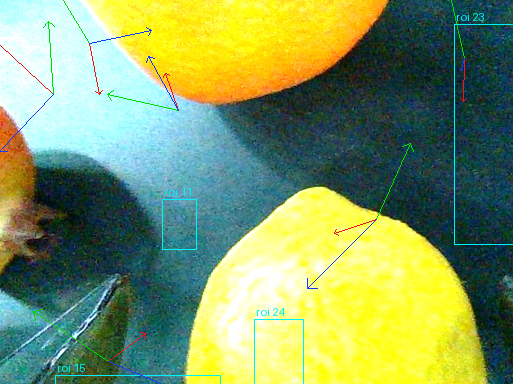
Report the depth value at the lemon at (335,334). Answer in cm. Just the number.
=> 6.9
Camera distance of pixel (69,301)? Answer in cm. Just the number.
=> 13.9
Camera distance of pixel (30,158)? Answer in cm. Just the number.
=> 13.1
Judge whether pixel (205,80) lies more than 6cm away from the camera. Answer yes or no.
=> Yes.
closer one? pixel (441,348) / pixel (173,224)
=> pixel (441,348)
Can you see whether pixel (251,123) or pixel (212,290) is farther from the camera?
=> pixel (251,123)
